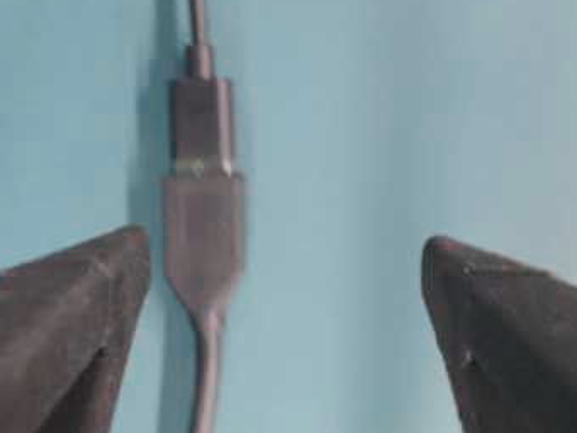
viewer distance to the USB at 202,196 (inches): 10
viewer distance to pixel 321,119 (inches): 11
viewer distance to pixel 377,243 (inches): 11
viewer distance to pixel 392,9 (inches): 11
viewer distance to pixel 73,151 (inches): 10
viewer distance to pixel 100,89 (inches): 10
